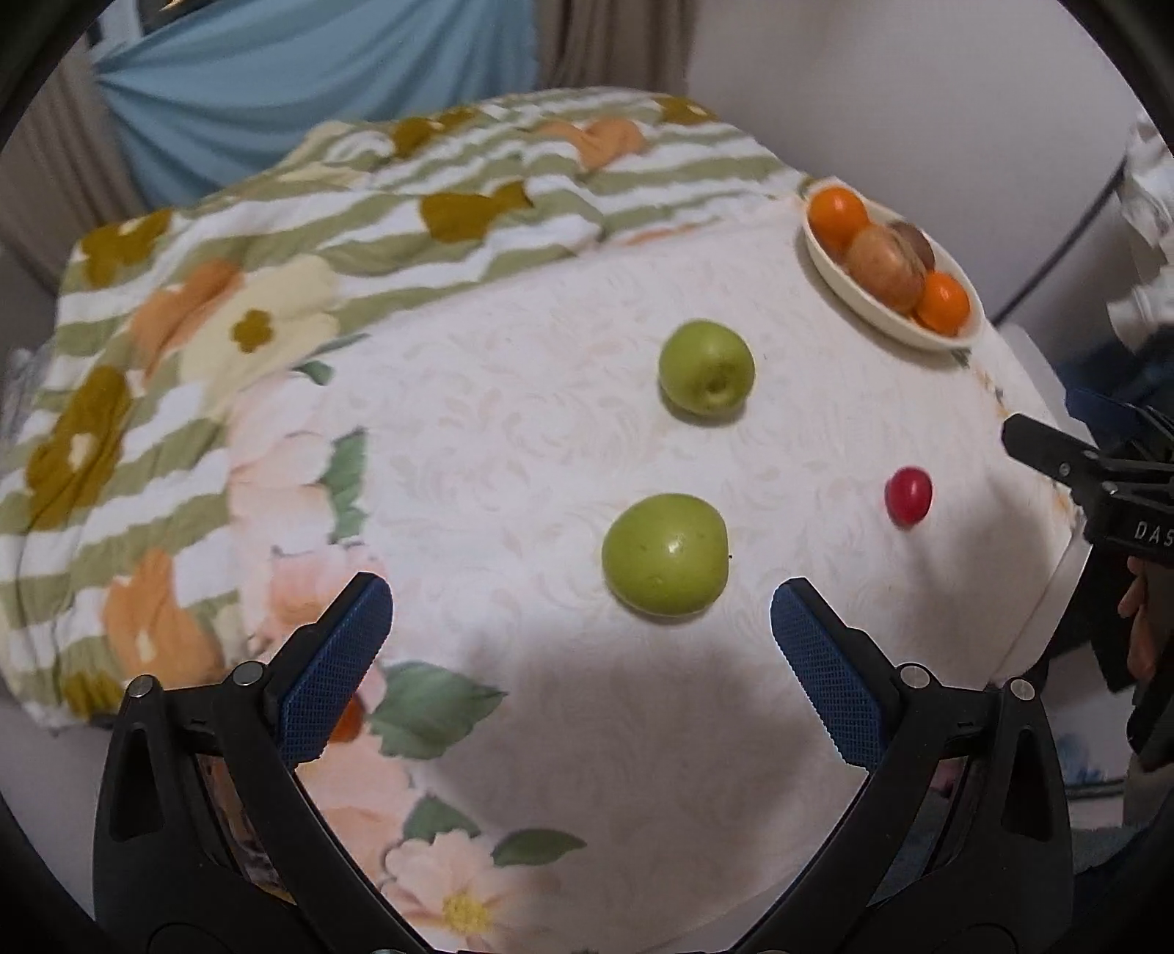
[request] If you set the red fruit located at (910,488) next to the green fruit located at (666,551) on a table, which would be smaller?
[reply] red fruit
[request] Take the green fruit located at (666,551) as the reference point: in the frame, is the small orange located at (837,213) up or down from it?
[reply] up
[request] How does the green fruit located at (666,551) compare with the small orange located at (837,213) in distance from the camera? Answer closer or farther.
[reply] closer
